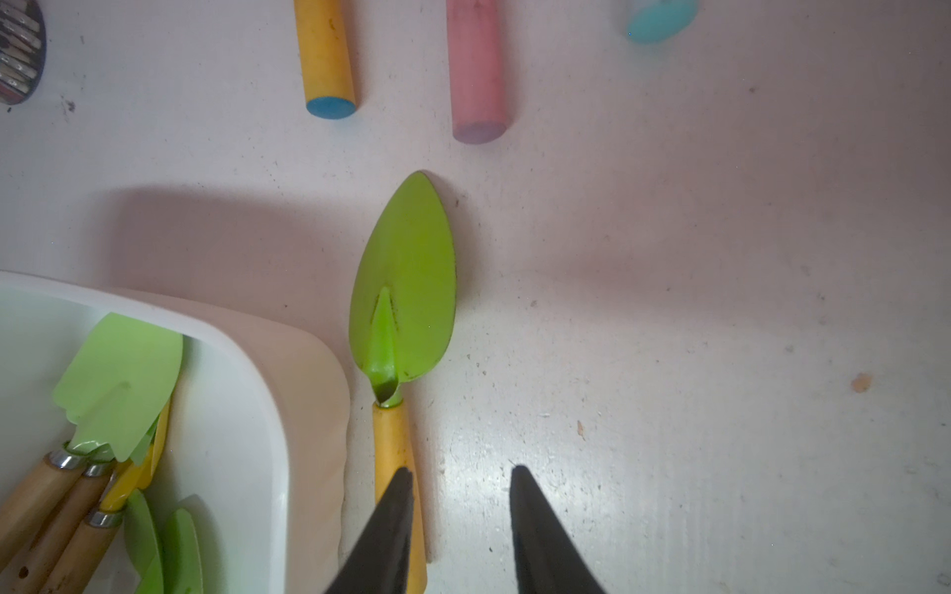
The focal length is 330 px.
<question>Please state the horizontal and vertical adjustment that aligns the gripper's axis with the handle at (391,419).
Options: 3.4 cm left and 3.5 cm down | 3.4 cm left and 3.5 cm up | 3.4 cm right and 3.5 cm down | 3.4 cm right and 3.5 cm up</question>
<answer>3.4 cm left and 3.5 cm down</answer>
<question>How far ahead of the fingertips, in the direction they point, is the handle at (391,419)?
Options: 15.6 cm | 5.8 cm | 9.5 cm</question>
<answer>5.8 cm</answer>
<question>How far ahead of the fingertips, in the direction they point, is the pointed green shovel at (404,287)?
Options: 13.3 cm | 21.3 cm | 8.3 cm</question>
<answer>8.3 cm</answer>
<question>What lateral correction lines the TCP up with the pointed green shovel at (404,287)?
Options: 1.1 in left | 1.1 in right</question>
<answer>1.1 in left</answer>
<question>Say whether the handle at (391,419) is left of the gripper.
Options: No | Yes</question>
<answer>Yes</answer>
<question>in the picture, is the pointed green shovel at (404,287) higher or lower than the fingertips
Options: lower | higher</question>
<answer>higher</answer>
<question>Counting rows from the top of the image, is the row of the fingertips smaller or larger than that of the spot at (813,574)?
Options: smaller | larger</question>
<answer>smaller</answer>
